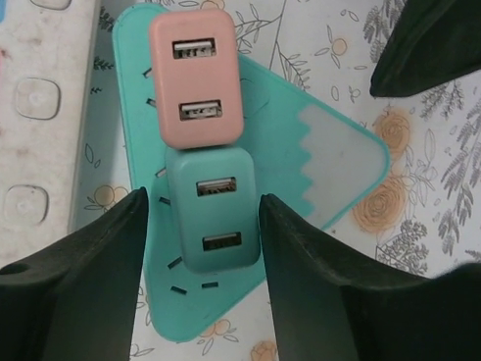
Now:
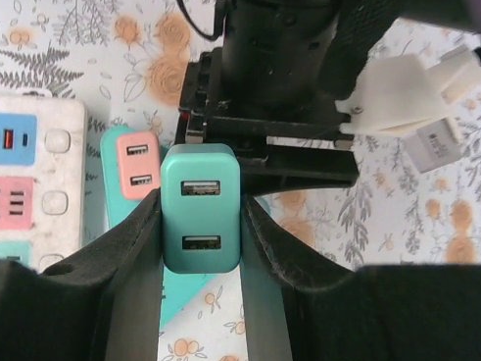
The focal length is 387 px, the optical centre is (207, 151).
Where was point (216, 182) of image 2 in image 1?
moved
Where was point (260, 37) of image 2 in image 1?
out of view
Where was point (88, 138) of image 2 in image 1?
out of view
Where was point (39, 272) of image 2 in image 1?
on the gripper
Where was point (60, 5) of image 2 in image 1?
out of view
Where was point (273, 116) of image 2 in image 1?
moved
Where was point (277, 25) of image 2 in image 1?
out of view
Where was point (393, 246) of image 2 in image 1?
out of view
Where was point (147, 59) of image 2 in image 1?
out of view
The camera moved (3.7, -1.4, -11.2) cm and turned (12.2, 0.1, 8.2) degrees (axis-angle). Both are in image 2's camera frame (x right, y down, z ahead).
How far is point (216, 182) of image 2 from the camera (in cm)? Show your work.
Same point in image 1: it moved, so can't triangulate
Estimated depth ≈ 12.4 cm
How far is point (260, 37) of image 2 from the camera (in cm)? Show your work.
Same point in image 1: out of view, so can't triangulate
Estimated depth ≈ 17.8 cm
